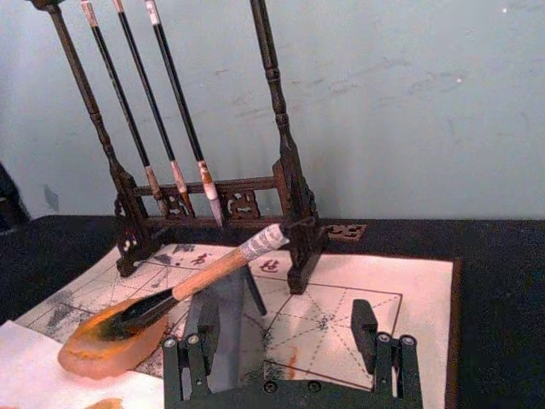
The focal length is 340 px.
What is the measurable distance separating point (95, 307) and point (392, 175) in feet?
1.29

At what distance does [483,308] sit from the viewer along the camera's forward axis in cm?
26.2

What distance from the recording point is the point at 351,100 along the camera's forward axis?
38.7 centimetres

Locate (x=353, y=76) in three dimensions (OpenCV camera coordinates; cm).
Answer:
(9.3, -14.4, 37.4)

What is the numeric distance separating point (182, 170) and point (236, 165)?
11.0 cm

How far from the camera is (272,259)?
1.316 feet

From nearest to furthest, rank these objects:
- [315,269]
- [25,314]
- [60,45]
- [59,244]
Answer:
[315,269] < [25,314] < [60,45] < [59,244]

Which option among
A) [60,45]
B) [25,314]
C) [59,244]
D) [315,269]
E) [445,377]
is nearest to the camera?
[445,377]

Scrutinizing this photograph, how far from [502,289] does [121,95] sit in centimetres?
41.7

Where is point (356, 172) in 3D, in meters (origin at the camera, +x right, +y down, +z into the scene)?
(0.109, -0.041, 0.425)

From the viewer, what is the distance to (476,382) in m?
0.21

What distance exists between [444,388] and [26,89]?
2.721ft

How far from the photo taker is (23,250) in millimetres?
662

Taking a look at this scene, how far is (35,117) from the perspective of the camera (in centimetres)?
69.8

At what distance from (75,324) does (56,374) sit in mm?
74

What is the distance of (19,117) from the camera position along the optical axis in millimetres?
725

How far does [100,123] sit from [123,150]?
0.20 meters

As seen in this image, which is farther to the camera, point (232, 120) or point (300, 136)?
point (232, 120)

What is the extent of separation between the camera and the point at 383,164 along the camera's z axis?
403mm

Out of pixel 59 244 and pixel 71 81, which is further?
pixel 59 244

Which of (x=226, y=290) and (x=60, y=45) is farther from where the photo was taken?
(x=60, y=45)

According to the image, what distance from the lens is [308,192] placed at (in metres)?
0.36

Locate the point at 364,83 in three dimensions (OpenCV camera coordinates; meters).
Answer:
(0.105, -0.135, 0.372)
